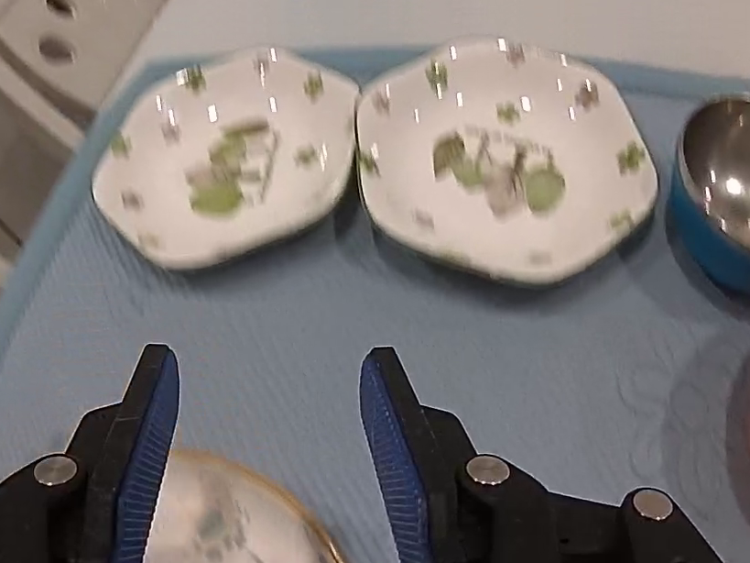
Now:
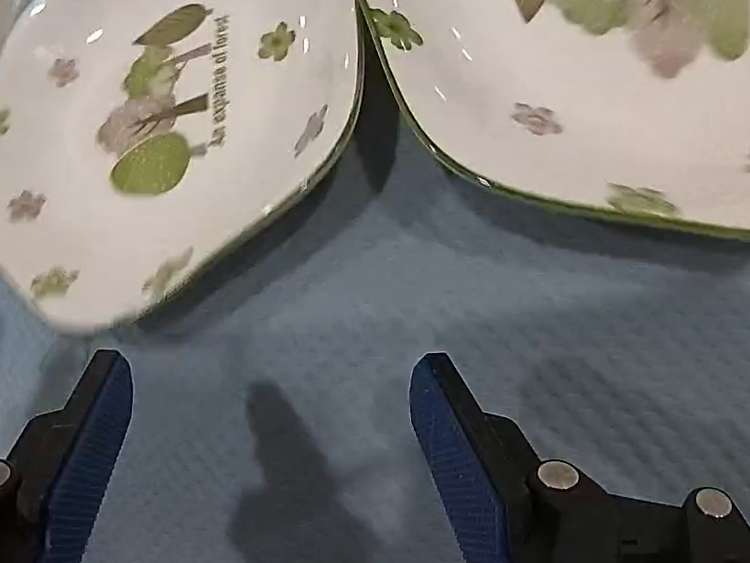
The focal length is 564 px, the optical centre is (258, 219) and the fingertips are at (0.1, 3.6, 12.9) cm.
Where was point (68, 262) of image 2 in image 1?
[157, 234]
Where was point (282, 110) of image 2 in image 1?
[299, 190]
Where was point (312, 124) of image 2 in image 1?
[314, 197]
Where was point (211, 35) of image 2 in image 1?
[270, 141]
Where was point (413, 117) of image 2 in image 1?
[366, 206]
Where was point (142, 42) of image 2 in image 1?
[225, 131]
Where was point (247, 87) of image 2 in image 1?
[283, 174]
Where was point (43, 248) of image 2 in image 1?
[141, 225]
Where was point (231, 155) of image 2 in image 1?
[265, 206]
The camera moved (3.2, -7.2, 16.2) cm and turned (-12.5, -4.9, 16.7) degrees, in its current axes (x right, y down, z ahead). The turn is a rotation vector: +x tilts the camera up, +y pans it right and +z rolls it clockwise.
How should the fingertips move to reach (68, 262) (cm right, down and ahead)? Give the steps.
Same point in image 1: (157, 234)
Lens distortion: small
Corrected for the turn = (157, 234) rotated by (12.5, 4.9, -16.7) degrees = (195, 134)
Shift in y = 134 - 262 = -128 px
Pixels from centre = 134 - 219 = -85 px
Depth = (focal length × move down - pixels from centre × move ahead) / shift = (564 × (-7.2) - (-85) × 16.2) / (-128) = (-4060.8 - (-1377)) / (-128) = -2683.8 / (-128) = 21.0 cm
Right of the camera ≈ -7.4 cm
Down from the camera ≈ 1.7 cm
Offset = (right, down, depth) - fingertips = (-7.4, 1.7, 21.0) - (0.1, 3.6, 12.9) = (-7.5, -1.9, 8.1) cm
Between the fingers? no
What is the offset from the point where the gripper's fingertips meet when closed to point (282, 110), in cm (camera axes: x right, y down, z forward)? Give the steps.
Same point in image 1: (299, 190)
Lens distortion: small
Corrected for the turn = (299, 190) rotated by (12.5, 4.9, -16.7) degrees = (321, 46)
Shift in y = 46 - 110 = -64 px
Pixels from centre = 46 - 219 = -173 px
Depth = (focal length × move down - pixels from centre × move ahead) / shift = (564 × (-7.2) - (-173) × 16.2) / (-64) = (-4060.8 - (-2802.6)) / (-64) = -1258.2 / (-64) = 19.7 cm
Right of the camera = (x - centre x) × depth / focal length = (282 - 258) × 19.7 / 564 = 0.8 cm
Down from the camera = (y - centre y) × depth / focal length = (110 - 219) × 19.7 / 564 = -3.8 cm
Offset = (right, down, depth) - fingertips = (0.8, -3.8, 19.7) - (0.1, 3.6, 12.9) = (0.7, -7.4, 6.8) cm
Between the fingers? no
